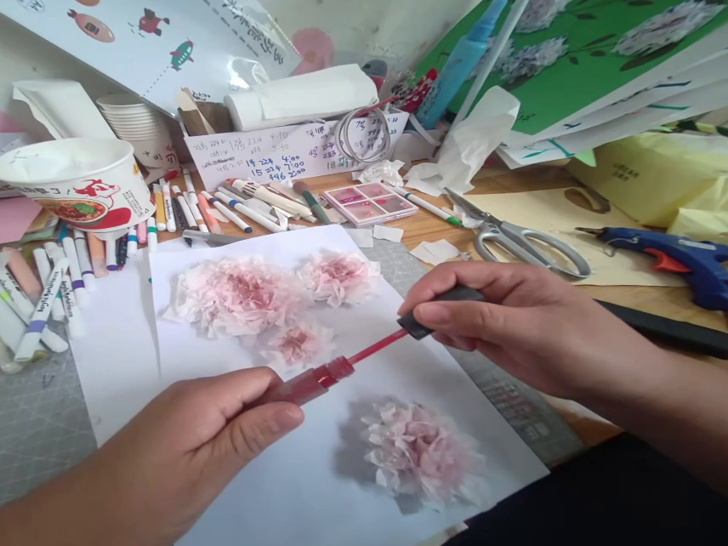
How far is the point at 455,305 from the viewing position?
0.138m

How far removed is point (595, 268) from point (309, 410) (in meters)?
0.348

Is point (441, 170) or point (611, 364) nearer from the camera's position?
point (611, 364)

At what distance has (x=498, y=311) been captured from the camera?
0.433 ft

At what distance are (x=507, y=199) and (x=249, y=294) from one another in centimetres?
39.7

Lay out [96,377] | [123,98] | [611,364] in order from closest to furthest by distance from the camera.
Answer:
[611,364] → [96,377] → [123,98]

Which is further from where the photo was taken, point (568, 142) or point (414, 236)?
point (568, 142)

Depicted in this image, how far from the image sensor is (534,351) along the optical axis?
12.9 cm

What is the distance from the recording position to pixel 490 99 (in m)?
0.356

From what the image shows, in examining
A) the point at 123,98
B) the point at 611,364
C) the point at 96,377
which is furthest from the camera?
the point at 123,98

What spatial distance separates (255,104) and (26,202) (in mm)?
305

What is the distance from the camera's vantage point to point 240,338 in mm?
206

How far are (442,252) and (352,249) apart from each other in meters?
0.102

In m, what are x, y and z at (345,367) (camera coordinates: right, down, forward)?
(-0.011, 0.065, 0.143)

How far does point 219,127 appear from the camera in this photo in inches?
11.67

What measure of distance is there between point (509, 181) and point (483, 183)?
0.189ft

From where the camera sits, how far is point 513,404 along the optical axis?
223 mm

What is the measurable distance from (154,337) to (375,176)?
0.386m

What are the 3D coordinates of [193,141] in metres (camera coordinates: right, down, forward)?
(-0.206, -0.214, 0.273)

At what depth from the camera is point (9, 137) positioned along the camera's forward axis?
0.727 feet

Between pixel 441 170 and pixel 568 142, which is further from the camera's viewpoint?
pixel 441 170

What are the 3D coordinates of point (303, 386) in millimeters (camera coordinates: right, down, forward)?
(-32, 76, 137)

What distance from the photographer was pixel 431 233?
0.347m
